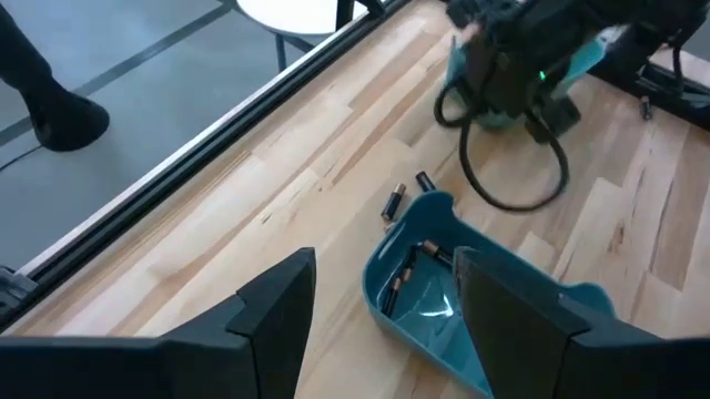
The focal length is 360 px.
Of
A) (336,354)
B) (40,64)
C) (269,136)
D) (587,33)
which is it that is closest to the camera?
(587,33)

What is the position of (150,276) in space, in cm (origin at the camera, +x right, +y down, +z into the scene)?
(-21.9, 7.8, 37.7)

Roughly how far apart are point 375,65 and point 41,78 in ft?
4.505

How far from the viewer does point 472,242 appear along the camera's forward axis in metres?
0.387

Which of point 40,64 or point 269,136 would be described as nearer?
point 269,136

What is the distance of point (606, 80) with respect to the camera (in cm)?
59.9

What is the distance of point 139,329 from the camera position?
351 mm

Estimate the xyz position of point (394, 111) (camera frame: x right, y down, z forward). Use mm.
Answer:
(54, -133, 523)

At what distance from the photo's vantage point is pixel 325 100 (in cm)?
52.2

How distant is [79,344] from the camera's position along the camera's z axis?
34mm

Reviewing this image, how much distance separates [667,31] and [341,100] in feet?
1.518

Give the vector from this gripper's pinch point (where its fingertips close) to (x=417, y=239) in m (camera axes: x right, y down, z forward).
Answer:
(0.058, 0.023, 0.296)

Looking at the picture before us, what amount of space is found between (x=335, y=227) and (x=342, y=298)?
0.275ft

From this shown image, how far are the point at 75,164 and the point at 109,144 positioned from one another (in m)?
0.144

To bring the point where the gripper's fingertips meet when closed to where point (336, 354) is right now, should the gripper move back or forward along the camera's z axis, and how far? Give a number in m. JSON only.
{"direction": "forward", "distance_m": 0.247}

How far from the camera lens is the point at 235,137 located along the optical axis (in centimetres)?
47.0

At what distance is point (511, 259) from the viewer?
371mm

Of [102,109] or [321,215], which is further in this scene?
[102,109]

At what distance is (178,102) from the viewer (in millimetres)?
1644

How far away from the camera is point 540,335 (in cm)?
6.6

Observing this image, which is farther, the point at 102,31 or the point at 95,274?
the point at 102,31

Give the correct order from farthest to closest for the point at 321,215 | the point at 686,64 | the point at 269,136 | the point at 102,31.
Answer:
the point at 102,31
the point at 686,64
the point at 269,136
the point at 321,215

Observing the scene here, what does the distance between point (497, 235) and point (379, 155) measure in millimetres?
180

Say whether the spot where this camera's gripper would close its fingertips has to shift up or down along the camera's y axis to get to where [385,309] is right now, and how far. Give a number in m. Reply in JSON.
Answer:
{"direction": "down", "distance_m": 0.092}

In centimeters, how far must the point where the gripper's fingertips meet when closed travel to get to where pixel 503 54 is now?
24.5

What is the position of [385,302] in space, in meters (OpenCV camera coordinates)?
(0.029, 0.104, 0.377)

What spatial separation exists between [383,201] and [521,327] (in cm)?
37.7
